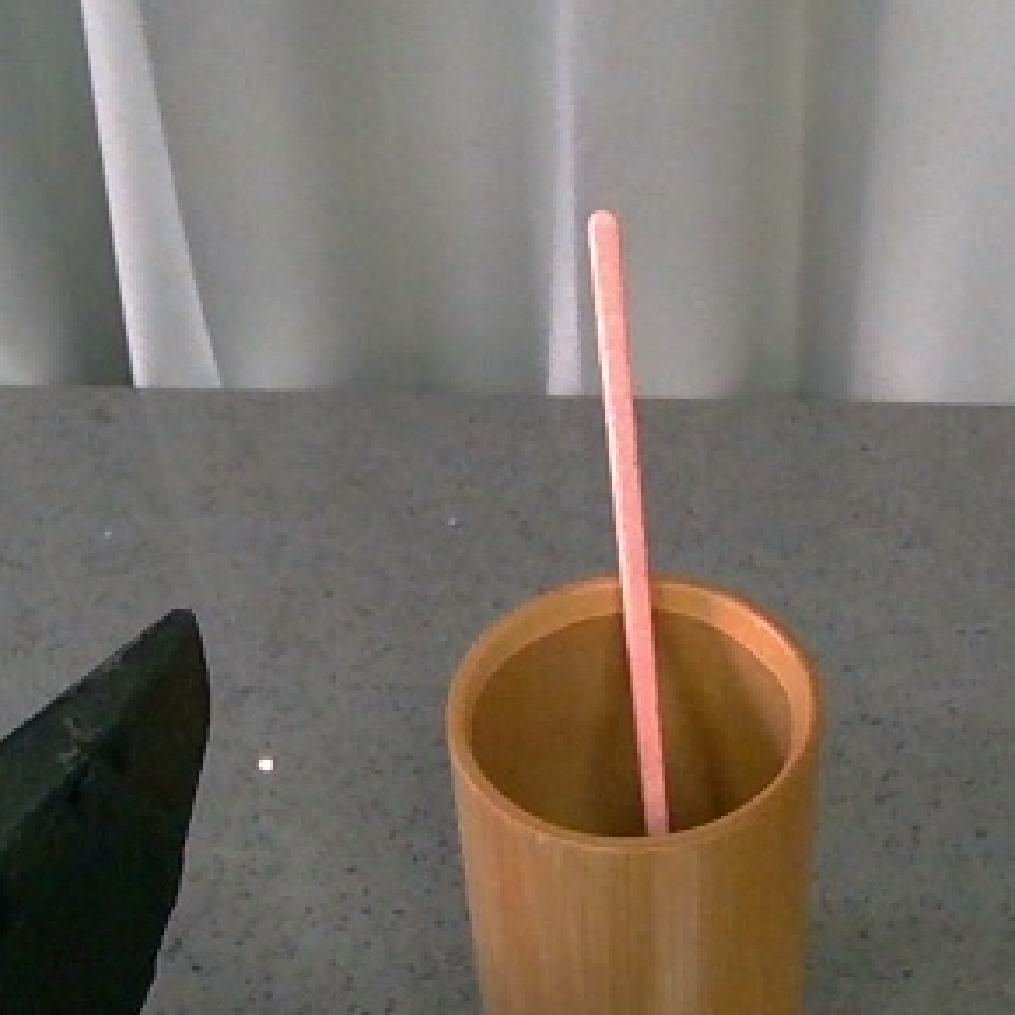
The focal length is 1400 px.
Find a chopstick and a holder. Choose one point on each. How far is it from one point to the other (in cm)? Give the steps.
Chopstick: at (628, 498), depth: about 33.1 cm
Holder: at (631, 918), depth: about 28.3 cm
Offset across the image: about 8.0 cm
Depth offset = 33.1 - 28.3 = 4.8 cm
Distance = sqrt(offset across the image^2 + depth offset^2) = sqrt(8.0^2 + 4.8^2) = 9.3 cm
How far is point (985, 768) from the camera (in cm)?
45.8
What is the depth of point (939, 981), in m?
0.39
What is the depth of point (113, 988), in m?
0.09
